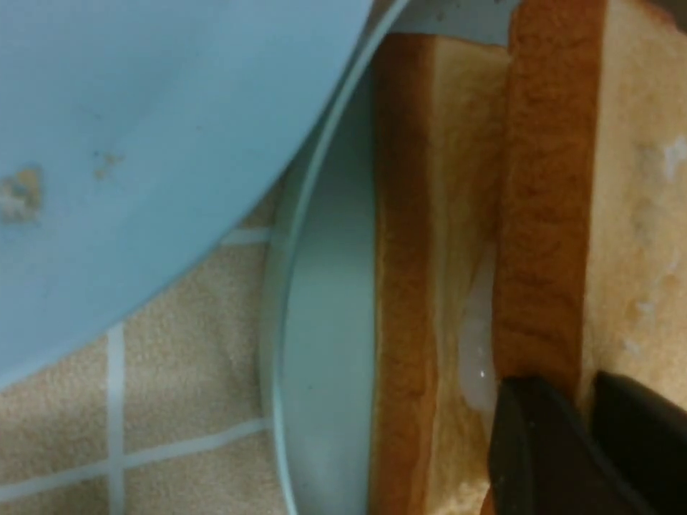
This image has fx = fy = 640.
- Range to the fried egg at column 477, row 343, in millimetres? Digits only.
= 132
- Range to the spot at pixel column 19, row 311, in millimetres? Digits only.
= 84
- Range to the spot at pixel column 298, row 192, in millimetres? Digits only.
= 111
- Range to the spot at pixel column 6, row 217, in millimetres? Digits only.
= 92
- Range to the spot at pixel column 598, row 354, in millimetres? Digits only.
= 115
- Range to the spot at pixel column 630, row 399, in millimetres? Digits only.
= 106
